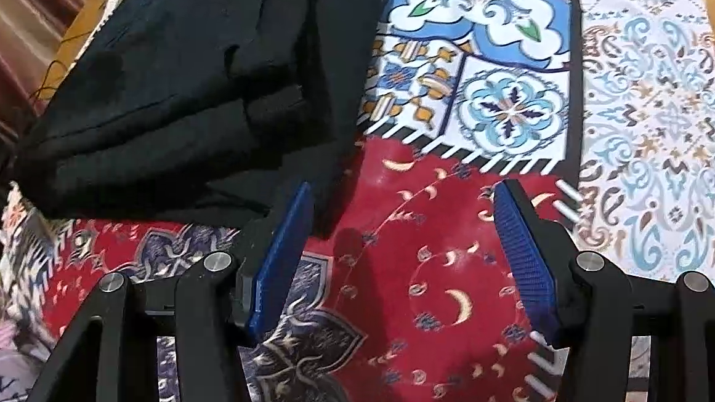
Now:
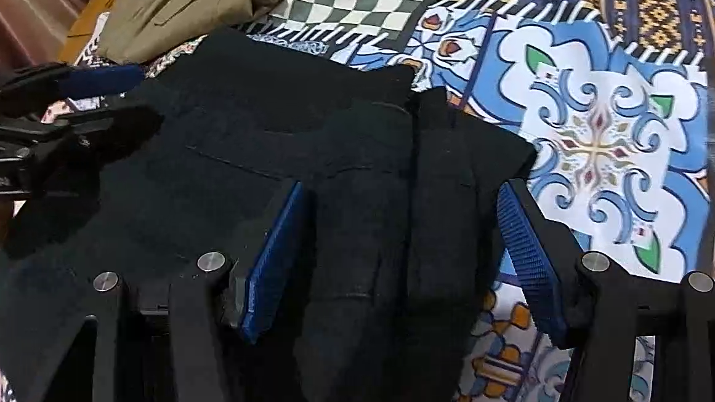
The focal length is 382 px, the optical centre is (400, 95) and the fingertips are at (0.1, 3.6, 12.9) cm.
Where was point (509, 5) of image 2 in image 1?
out of view
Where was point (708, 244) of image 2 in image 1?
[576, 27]
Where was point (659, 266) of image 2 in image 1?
[539, 37]
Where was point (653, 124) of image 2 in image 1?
out of view
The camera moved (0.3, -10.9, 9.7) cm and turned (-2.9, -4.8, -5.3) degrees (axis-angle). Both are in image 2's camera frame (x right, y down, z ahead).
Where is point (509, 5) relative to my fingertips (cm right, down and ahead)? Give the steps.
Same point in image 1: out of view, so can't triangulate
Depth: about 20.0 cm
Right of the camera: about 6.0 cm
Down from the camera: about -5.0 cm
Offset = (right, down, depth) - fingertips = (6.0, -5.0, 20.0) - (0.1, 3.6, 12.9) = (5.9, -8.6, 7.1) cm
Between the fingers? no
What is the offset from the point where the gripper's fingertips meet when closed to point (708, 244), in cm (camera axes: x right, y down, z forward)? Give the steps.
Same point in image 1: (576, 27)
Lens distortion: too large to triangulate
Depth: about 11.4 cm
Right of the camera: about 13.2 cm
Down from the camera: about 6.4 cm
Offset = (right, down, depth) - fingertips = (13.2, 6.4, 11.4) - (0.1, 3.6, 12.9) = (13.1, 2.8, -1.5) cm
Between the fingers? no
